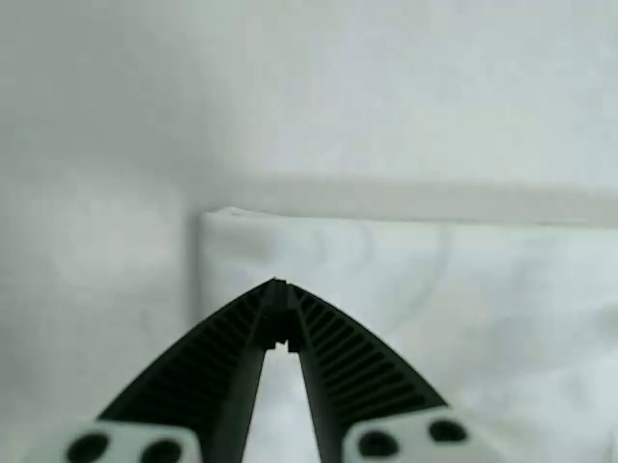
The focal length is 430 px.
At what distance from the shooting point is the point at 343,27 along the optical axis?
13.6 cm

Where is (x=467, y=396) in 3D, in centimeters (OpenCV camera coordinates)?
(6.8, 7.1, 18.8)

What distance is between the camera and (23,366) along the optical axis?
0.568 feet

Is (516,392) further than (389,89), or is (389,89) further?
(516,392)

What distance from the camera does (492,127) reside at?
14.9cm

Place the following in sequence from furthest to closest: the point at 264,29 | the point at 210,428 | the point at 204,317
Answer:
the point at 204,317 → the point at 264,29 → the point at 210,428

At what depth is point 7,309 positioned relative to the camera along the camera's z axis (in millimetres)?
164

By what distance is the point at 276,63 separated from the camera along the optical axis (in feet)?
0.456

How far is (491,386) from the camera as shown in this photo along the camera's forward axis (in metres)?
0.187

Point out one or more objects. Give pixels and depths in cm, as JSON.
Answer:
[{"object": "white shirt", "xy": [435, 290], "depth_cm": 17.0}]

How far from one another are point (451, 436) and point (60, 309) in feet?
0.486

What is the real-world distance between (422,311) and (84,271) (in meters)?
0.129

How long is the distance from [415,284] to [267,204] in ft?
0.212

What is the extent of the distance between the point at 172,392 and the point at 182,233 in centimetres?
8.0

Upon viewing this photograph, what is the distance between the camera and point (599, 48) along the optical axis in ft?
0.465

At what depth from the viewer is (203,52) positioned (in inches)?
5.39

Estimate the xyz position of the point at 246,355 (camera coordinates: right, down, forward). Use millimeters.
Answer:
(-14, 28, 98)

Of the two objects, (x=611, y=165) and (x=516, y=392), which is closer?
(x=611, y=165)
